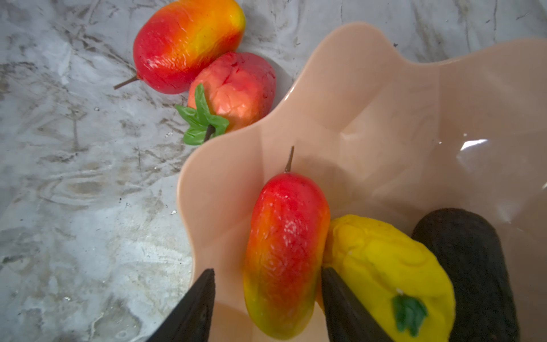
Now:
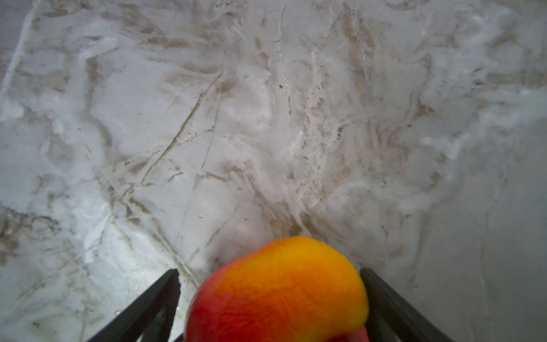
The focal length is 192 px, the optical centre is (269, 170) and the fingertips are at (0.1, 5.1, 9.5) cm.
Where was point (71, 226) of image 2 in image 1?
[44, 64]
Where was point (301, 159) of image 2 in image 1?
out of view
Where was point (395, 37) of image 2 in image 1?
out of view
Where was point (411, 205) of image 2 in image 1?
out of view
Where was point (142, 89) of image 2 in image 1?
out of view
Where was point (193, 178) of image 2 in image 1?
[128, 11]
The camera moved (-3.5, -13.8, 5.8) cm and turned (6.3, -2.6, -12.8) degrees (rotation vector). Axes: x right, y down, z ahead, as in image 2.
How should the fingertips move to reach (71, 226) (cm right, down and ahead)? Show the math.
In image 1: (44, 64)
Lens distortion: small
With the camera's turn undone = (44, 64) rotated by (-6.3, 2.6, 12.8) degrees = (100, 54)
Shift in y = 54 - 226 = -172 px
Pixels from centre = 54 - 170 = -116 px
Depth = (focal length * move down - pixels from centre * move ahead) / shift = (192 * (-13.8) - (-116) * 5.8) / (-172) = (-2649.6 - (-672.8)) / (-172) = -1976.8 / (-172) = 11.5 cm
Right of the camera: about -12.0 cm
Down from the camera: about 3.2 cm
From the fingertips = (right, down, depth) - fingertips = (-12.0, 3.2, 11.5) - (0.1, 5.1, 9.5) = (-12.1, -1.9, 2.0) cm
If I closed now, would that point be between the fingertips? no
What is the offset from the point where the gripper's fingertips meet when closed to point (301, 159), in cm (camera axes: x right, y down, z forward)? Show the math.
In image 1: out of view, so can't triangulate
Depth: about 12.8 cm
Right of the camera = (x - centre x) * depth / focal length = (301 - 269) * 12.8 / 192 = 2.1 cm
Down from the camera = (y - centre y) * depth / focal length = (159 - 170) * 12.8 / 192 = -0.7 cm
From the fingertips = (right, down, depth) - fingertips = (2.1, -0.7, 12.8) - (0.1, 5.1, 9.5) = (2.0, -5.8, 3.3) cm
If I closed now, would that point be between the fingertips? no
